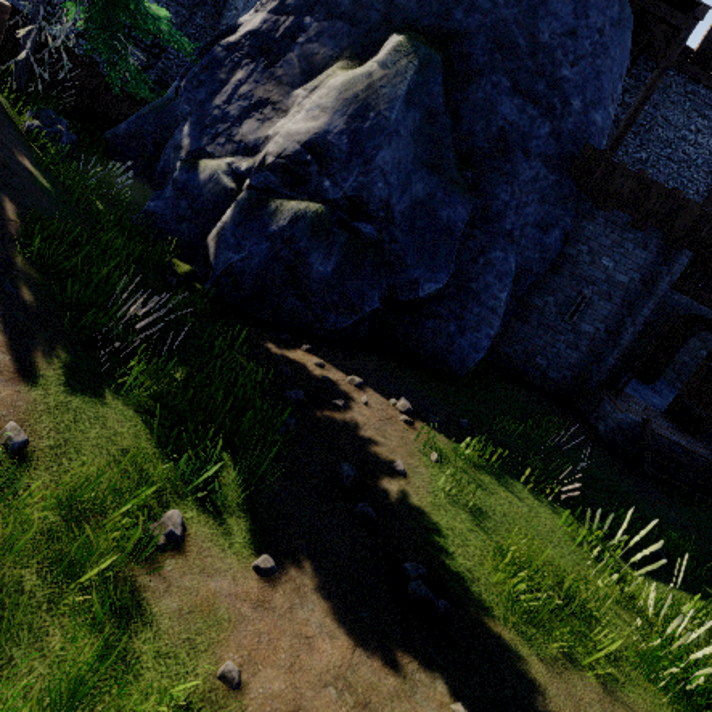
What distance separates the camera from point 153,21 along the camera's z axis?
968 centimetres

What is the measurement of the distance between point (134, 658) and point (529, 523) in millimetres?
5418

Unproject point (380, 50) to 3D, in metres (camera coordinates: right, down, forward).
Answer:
(0.53, -6.64, 10.40)

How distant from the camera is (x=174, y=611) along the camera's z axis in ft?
13.7

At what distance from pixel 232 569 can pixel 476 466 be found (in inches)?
174

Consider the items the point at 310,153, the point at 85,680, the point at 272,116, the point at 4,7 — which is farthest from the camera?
the point at 272,116

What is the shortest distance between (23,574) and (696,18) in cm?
1862

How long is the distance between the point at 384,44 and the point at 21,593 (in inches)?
435

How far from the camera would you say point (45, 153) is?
9.64 metres

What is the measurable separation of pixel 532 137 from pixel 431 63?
297cm

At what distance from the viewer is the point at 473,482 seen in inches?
303

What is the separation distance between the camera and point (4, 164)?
712cm

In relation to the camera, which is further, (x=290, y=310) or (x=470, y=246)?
(x=470, y=246)

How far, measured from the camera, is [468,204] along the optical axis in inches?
422

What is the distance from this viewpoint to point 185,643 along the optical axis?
402cm

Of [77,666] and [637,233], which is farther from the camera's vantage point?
[637,233]

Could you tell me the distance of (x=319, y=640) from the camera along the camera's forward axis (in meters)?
4.59

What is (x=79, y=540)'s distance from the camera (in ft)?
13.0

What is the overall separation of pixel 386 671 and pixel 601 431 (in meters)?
9.92

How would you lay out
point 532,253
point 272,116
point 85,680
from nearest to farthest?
point 85,680 < point 272,116 < point 532,253

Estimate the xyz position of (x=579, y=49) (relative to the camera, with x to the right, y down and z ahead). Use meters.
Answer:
(5.22, -7.19, 11.22)

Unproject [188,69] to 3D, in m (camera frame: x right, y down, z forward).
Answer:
(-4.01, -6.89, 11.55)

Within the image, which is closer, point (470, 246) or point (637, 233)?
point (470, 246)
